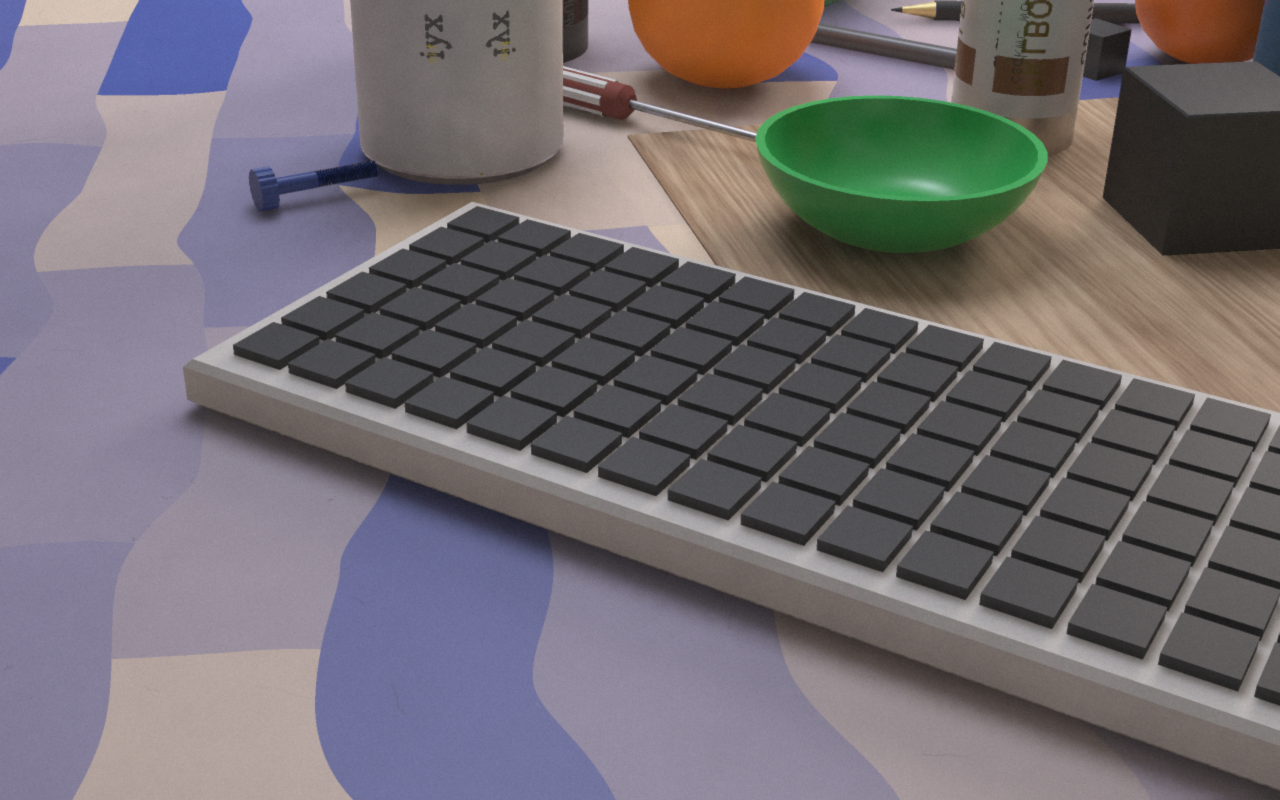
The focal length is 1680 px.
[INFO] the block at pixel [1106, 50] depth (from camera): 693 mm
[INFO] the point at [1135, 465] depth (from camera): 399 mm
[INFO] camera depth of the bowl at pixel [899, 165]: 584 mm
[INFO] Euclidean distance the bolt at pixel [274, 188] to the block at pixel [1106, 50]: 349 mm
